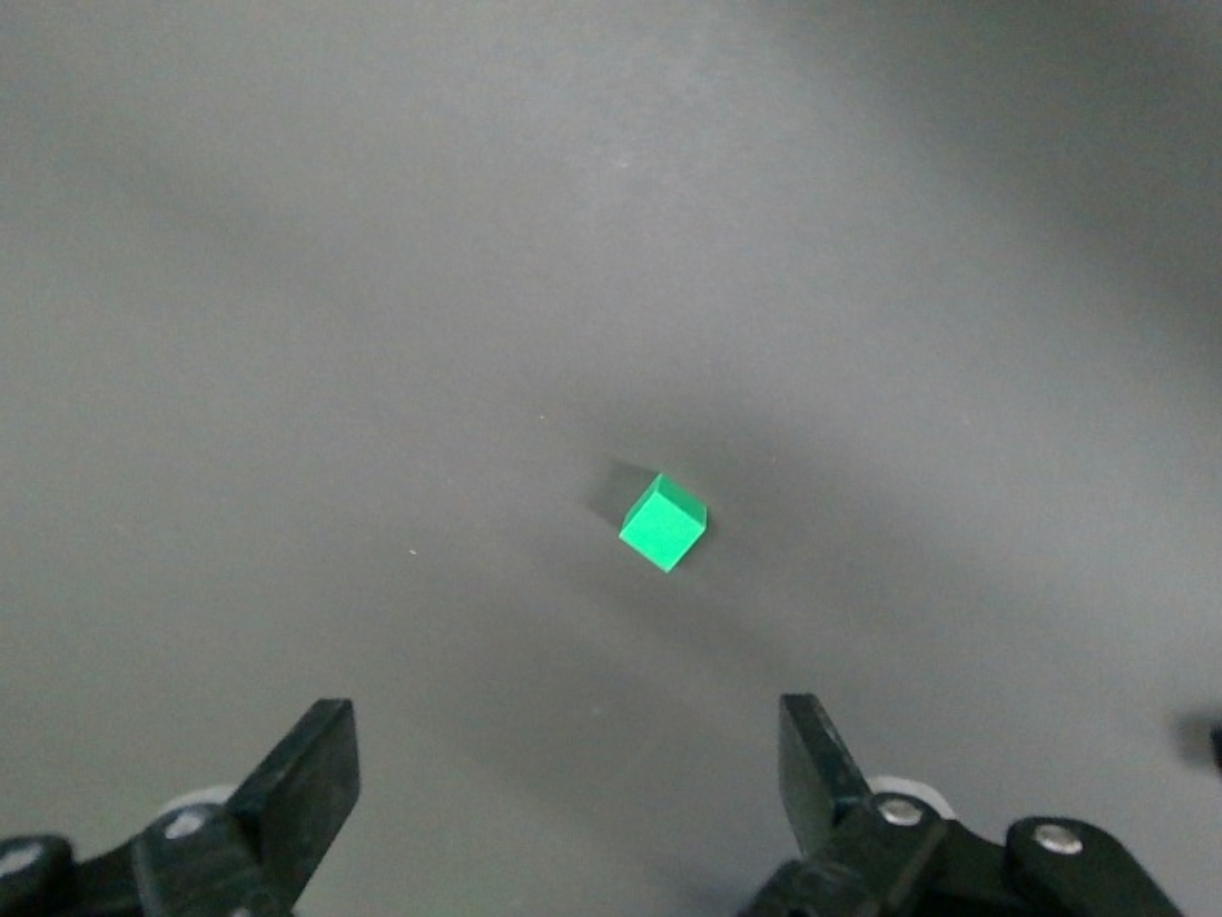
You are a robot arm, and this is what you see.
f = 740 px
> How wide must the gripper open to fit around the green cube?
~1.5 in
